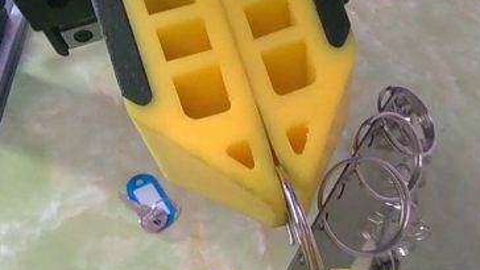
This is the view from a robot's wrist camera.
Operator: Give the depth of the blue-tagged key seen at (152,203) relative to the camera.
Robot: The depth of the blue-tagged key seen at (152,203) is 36.0 cm.
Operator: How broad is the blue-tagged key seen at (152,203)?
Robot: The estimated width of the blue-tagged key seen at (152,203) is 2.2 cm.
